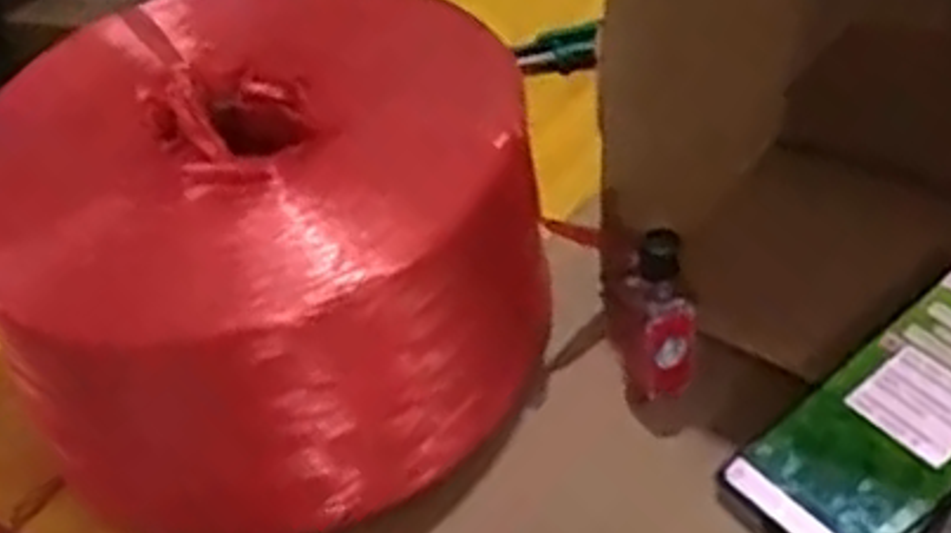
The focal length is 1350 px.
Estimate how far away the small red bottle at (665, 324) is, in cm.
58.1
